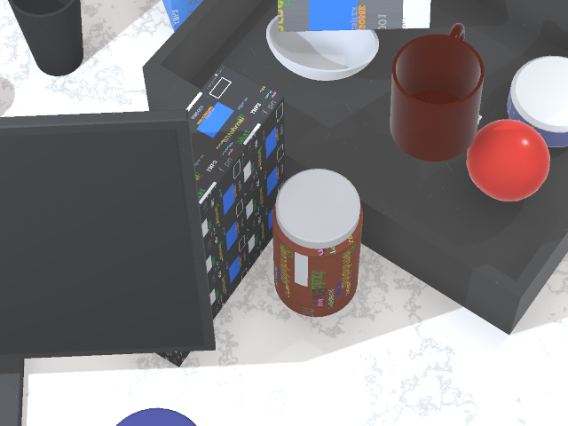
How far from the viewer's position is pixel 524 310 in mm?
1278

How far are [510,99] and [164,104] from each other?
322 millimetres

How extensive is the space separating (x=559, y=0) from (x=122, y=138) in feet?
2.02

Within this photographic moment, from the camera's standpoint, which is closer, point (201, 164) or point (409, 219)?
point (201, 164)

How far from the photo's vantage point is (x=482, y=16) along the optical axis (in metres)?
1.45

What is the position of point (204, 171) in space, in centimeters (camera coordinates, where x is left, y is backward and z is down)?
(6.1, -112.7, -3.2)

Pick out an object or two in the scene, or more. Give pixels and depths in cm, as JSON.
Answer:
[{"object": "bowl", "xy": [323, 51], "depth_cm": 138.0}]

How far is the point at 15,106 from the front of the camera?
4.600 ft

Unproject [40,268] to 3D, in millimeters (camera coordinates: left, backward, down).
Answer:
(173, -1042, 39)

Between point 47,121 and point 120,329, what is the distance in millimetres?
297

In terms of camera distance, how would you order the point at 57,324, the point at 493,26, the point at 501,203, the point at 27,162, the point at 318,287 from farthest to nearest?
the point at 493,26 → the point at 501,203 → the point at 318,287 → the point at 57,324 → the point at 27,162

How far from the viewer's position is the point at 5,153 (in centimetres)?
90.4

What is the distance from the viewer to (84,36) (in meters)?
1.44

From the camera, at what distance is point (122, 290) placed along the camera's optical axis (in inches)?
42.49

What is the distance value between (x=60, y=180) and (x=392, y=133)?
17.72 inches

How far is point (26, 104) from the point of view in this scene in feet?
4.60

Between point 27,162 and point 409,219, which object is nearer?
point 27,162

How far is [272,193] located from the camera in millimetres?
1263
